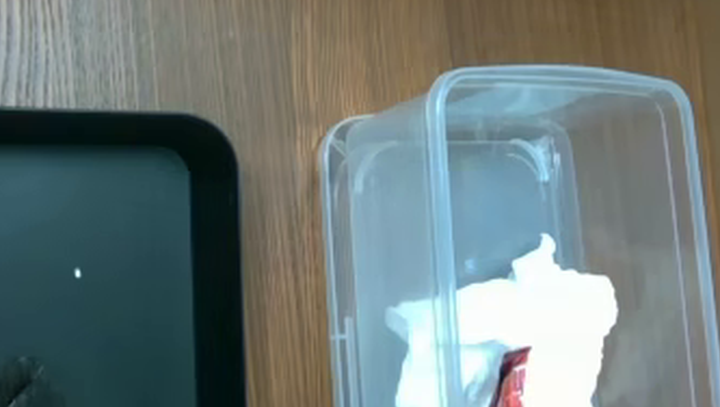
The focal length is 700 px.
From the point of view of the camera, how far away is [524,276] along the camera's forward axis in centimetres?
41.5

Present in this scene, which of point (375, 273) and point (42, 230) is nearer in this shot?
point (42, 230)

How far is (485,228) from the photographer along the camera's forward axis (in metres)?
0.44

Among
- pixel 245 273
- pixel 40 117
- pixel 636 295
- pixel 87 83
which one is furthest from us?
pixel 636 295

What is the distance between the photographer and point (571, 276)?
417 millimetres

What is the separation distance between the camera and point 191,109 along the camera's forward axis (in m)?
0.35

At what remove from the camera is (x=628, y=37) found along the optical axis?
0.53 m

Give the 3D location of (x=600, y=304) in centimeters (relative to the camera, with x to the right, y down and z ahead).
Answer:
(14.4, 6.0, 41.8)

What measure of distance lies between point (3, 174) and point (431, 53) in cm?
24.7

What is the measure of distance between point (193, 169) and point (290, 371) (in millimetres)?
115

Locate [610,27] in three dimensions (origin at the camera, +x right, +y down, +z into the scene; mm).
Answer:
(193, -136, 522)

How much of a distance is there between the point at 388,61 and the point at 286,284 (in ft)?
0.47

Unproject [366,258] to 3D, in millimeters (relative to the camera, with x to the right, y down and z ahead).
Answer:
(4, 29, 384)

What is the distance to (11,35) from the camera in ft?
1.03

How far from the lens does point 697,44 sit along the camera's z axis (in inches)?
22.54

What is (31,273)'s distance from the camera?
1.022ft

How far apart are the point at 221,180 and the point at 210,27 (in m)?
0.08

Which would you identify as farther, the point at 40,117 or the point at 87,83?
the point at 87,83

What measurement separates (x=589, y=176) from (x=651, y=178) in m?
0.05

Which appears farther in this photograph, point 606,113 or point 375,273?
point 606,113

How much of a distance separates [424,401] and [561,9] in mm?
297

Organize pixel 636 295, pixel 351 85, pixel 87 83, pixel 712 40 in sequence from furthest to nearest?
pixel 712 40, pixel 636 295, pixel 351 85, pixel 87 83

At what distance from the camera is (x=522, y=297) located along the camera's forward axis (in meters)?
0.40
